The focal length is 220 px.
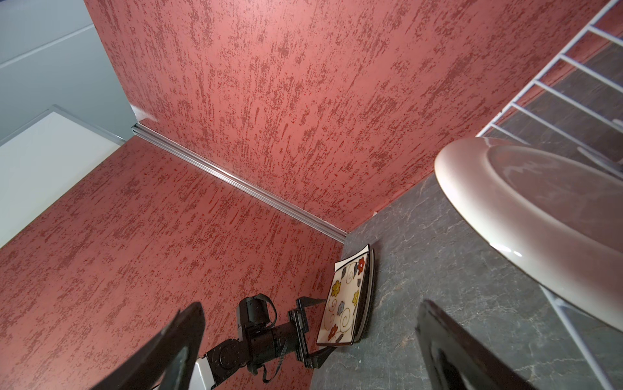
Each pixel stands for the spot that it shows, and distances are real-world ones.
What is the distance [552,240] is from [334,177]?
58.7cm

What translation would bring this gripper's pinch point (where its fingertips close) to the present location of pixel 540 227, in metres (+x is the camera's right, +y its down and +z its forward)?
(0.143, -0.029, 0.039)

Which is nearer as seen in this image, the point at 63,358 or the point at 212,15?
the point at 212,15

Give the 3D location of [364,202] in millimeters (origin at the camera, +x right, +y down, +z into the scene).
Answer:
(195, 41, 753)

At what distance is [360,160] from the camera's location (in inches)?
24.37

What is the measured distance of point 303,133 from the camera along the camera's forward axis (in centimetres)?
61.3

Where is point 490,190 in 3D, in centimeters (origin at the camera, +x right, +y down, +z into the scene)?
(13.1, 0.0, 15.7)

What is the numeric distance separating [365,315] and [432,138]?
1.343 feet

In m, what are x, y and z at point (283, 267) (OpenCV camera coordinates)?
(-0.093, 0.274, 0.826)

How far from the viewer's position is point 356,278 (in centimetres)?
58.1

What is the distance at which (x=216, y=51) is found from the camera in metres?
0.513

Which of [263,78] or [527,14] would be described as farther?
[263,78]

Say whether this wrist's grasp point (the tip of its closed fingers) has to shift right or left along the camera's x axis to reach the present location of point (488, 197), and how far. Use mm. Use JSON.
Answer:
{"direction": "right", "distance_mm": 127}

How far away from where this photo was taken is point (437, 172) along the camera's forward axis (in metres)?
0.192

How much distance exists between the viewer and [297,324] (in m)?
0.511

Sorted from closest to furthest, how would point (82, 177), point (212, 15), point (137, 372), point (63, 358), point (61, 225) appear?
point (137, 372), point (212, 15), point (63, 358), point (61, 225), point (82, 177)

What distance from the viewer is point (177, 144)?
34.64 inches

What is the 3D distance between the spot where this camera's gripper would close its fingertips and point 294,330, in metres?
0.484

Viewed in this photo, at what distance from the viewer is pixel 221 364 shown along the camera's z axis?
419 millimetres

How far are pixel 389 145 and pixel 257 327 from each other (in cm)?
51.2

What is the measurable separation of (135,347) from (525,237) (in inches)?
33.33

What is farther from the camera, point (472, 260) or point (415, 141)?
point (415, 141)

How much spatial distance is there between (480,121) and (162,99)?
0.871 meters

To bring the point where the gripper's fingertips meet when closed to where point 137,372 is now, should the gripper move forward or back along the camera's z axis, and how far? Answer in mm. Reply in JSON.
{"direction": "back", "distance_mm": 31}

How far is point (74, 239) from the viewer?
25.93 inches

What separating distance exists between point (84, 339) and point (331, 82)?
86.8 centimetres

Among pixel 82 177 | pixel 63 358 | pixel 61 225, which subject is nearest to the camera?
pixel 63 358
